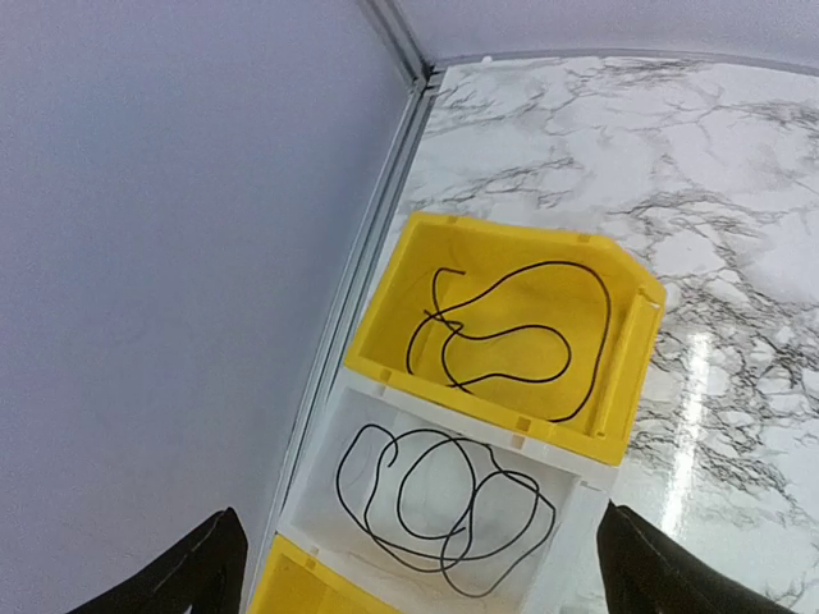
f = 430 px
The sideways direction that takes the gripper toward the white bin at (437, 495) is right.
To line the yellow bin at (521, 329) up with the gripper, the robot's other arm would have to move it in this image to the left.
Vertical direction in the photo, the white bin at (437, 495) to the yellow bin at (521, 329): up.
